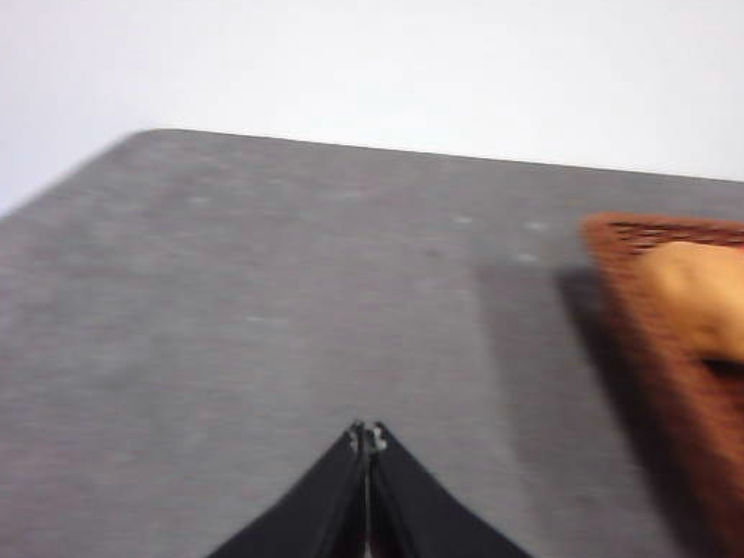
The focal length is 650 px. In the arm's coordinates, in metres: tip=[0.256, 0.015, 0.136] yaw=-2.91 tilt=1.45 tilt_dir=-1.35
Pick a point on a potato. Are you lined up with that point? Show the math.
Potato: at (728, 305)
Going straight down, the gripper lands: below the picture
Gap right in the picture ≈ 0.199 m
Gap up in the picture ≈ 0.207 m
Picture right, in the arm's axes = (cos(yaw), sin(yaw)) = (cos(-2.91), sin(-2.91)) = (-0.973, -0.230)
Picture up, in the arm's axes = (-sin(yaw), cos(yaw)) = (0.230, -0.973)
Move = gap right · picture right + gap up · picture up = 0.199 · (-0.973, -0.230) + 0.207 · (0.230, -0.973) = (-0.146, -0.247) m
Target = tip + move = (0.256, 0.015) + (-0.146, -0.247) = (0.110, -0.232) m
Length of the move = √((-0.146)² + (-0.247)²) = 0.287 m
Lined up (within 0.02 m)? 0.287 ≥ 0.02, so no
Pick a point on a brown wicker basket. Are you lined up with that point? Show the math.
Brown wicker basket: at (723, 412)
Going straight down, the gripper lands: below the picture
Gap right in the picture ≈ 0.148 m
Gap up in the picture ≈ 0.110 m
Picture right, in the arm's axes = (cos(yaw), sin(yaw)) = (cos(-2.91), sin(-2.91)) = (-0.973, -0.230)
Picture up, in the arm's axes = (-sin(yaw), cos(yaw)) = (0.230, -0.973)
Move = gap right · picture right + gap up · picture up = 0.148 · (-0.973, -0.230) + 0.110 · (0.230, -0.973) = (-0.119, -0.141) m
Target = tip + move = (0.256, 0.015) + (-0.119, -0.141) = (0.137, -0.126) m
Length of the move = √((-0.119)² + (-0.141)²) = 0.185 m
Lined up (within 0.02 m)? 0.185 ≥ 0.02, so no
